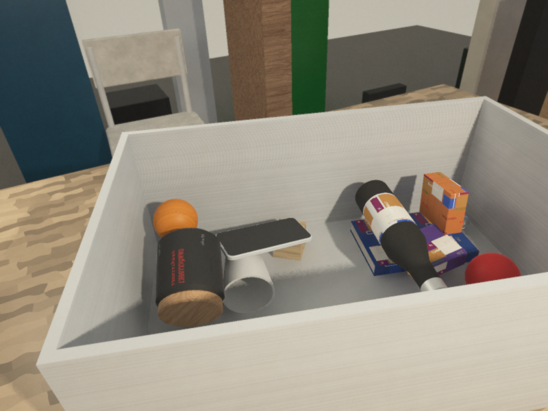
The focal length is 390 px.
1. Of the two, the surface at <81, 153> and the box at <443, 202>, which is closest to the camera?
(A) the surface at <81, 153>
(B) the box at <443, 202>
(B)
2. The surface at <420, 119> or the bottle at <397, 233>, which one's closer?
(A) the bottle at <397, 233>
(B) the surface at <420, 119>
(A)
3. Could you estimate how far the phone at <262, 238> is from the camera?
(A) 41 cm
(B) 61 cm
(B)
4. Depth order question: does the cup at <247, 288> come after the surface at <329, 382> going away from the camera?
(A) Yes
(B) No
(A)
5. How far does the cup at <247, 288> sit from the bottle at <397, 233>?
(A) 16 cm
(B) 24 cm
(B)
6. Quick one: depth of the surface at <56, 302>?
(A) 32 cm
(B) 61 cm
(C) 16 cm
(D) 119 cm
(B)
